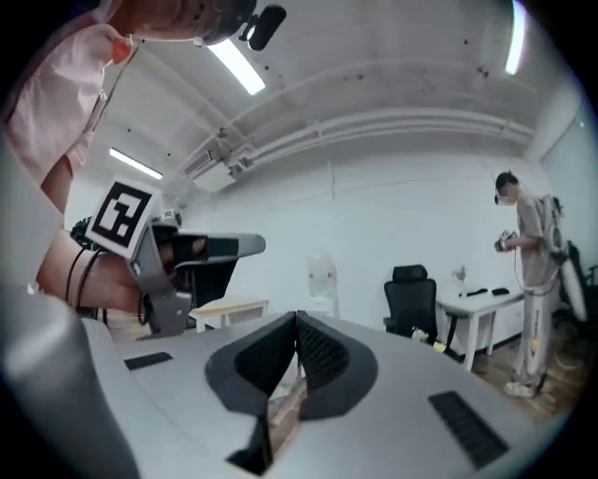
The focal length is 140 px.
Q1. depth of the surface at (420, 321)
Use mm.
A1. That's 912 millimetres.

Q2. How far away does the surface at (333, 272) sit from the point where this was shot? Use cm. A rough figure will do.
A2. The camera is 145 centimetres from the surface at (333, 272).

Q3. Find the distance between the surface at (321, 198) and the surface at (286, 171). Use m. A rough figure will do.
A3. It's about 0.88 metres.

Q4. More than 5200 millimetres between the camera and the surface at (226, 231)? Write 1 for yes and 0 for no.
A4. 0

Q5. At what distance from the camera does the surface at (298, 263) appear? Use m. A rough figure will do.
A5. 1.73 metres or so.

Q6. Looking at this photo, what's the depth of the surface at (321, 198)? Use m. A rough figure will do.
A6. Depth: 1.81 metres.

